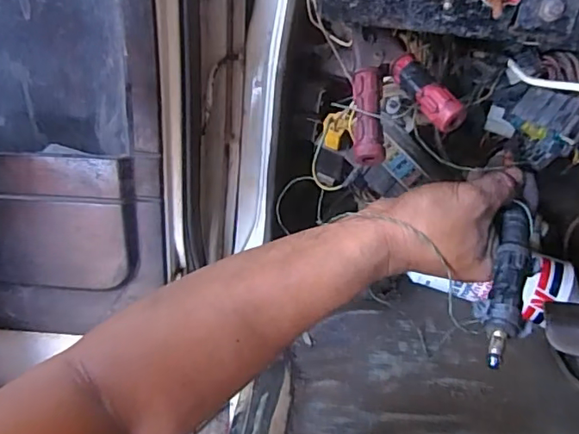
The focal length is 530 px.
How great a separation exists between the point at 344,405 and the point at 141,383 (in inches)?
11.97

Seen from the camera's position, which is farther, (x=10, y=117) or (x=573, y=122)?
(x=10, y=117)

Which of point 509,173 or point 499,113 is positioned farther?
point 499,113

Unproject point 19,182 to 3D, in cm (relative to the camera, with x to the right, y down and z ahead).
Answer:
(-26.8, -3.3, 52.5)

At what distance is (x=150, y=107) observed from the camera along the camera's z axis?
0.504 metres

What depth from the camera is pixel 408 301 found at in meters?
0.695

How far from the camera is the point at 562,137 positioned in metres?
0.408

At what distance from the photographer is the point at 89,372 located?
0.360m

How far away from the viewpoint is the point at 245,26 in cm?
54.9

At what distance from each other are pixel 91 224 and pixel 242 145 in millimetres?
185

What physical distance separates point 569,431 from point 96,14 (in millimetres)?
649

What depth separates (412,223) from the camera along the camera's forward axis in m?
0.382

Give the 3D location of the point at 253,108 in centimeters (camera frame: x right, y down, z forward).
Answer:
(-3.9, -11.7, 57.4)

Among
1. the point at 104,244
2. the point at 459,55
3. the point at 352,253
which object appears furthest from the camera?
the point at 104,244

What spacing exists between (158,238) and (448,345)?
0.370 meters

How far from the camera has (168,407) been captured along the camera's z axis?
0.350m

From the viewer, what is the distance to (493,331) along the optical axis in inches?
13.95

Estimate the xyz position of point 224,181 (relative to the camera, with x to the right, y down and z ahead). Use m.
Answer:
(-0.080, -0.043, 0.649)

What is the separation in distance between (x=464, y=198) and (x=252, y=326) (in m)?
0.179

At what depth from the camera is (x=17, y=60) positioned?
511mm

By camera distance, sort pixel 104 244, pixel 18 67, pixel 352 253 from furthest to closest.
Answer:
1. pixel 104 244
2. pixel 18 67
3. pixel 352 253

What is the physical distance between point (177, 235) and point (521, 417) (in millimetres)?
434

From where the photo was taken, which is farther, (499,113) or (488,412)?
(488,412)
